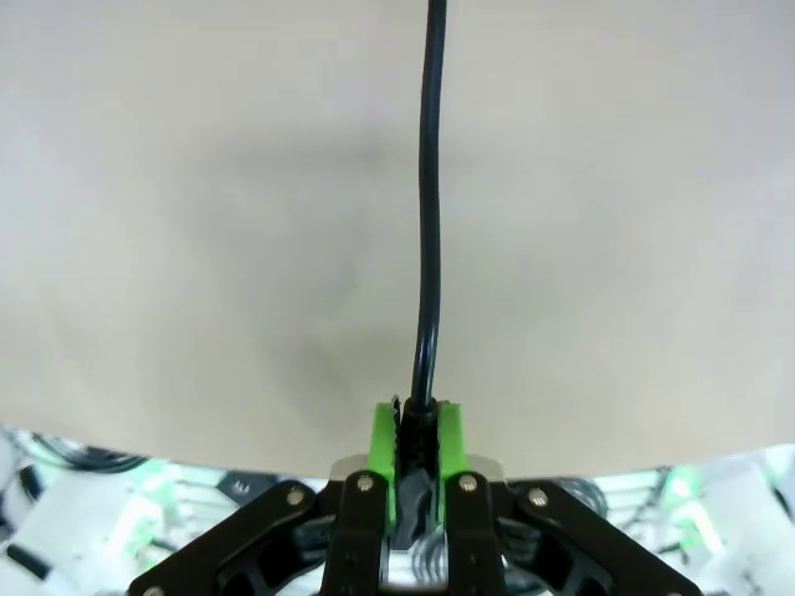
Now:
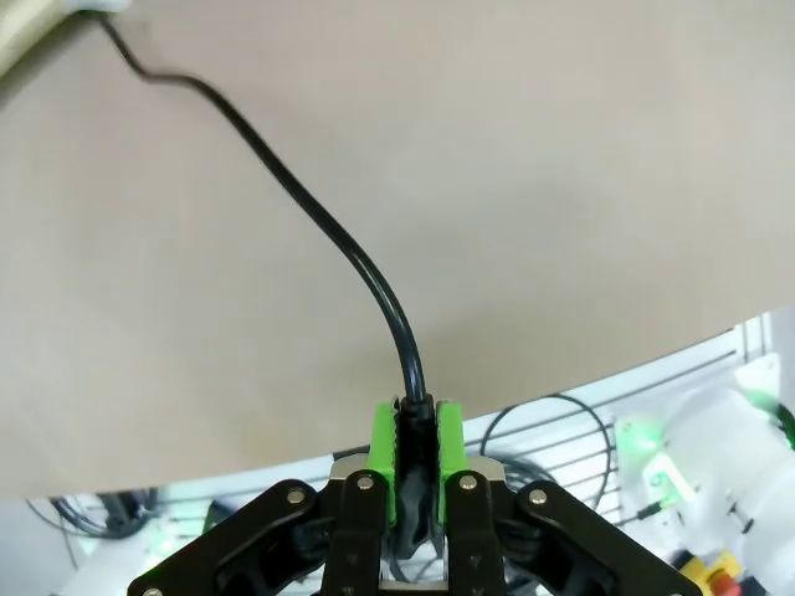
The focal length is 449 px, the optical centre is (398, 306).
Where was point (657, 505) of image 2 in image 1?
[677, 546]
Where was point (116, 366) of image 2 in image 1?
[261, 306]
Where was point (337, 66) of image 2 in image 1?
[721, 83]
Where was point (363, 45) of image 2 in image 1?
[745, 79]
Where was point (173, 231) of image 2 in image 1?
[465, 156]
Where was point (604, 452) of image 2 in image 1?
[647, 488]
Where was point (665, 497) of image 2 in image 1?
[684, 540]
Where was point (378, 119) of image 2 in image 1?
[734, 162]
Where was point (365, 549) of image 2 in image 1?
on the gripper
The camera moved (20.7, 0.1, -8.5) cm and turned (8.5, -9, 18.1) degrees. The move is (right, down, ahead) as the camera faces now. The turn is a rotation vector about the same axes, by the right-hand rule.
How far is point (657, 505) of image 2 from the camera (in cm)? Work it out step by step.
Same point in image 1: (677, 546)
Lens distortion: too large to triangulate
Depth ~ 41.2 cm
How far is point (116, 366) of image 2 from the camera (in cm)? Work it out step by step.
Same point in image 1: (261, 306)
Lens distortion: too large to triangulate
Depth ~ 32.0 cm
